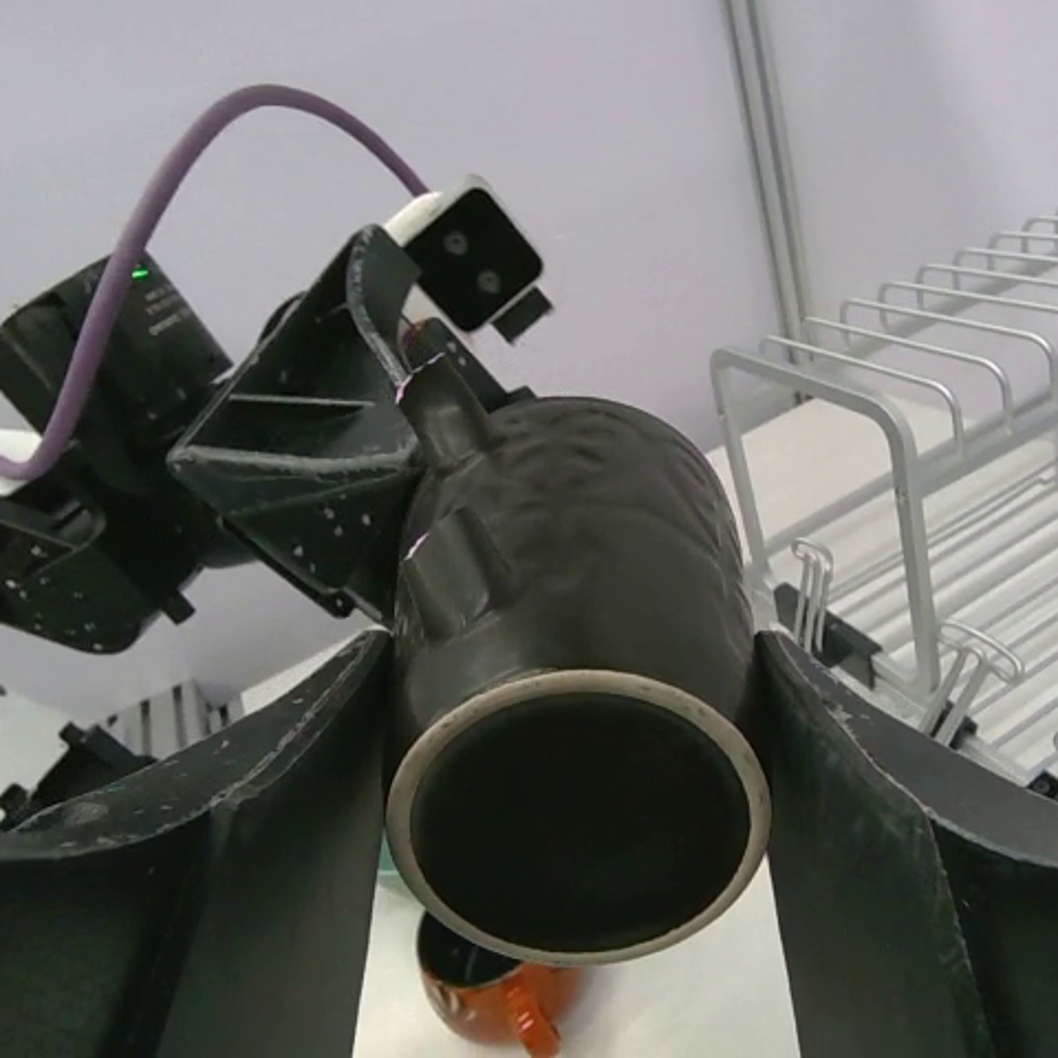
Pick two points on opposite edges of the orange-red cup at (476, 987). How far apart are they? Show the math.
Real span ≈ 7.1 cm
Endpoints: (419, 967), (560, 1017)
Apparent span = √((560 - 419)² + (1017 - 967)²) = 150 px
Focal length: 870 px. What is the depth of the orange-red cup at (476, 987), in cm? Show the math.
Depth = focal length × real span / apparent span = 870 × 7.1 / 150 = 41.2 cm
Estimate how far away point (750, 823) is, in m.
0.112
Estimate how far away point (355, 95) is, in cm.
69.5
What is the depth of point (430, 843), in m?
0.110
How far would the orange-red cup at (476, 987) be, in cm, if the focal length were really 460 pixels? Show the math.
Depth = focal length × real span / apparent span = 460 × 7.1 / 150 = 21.8 cm
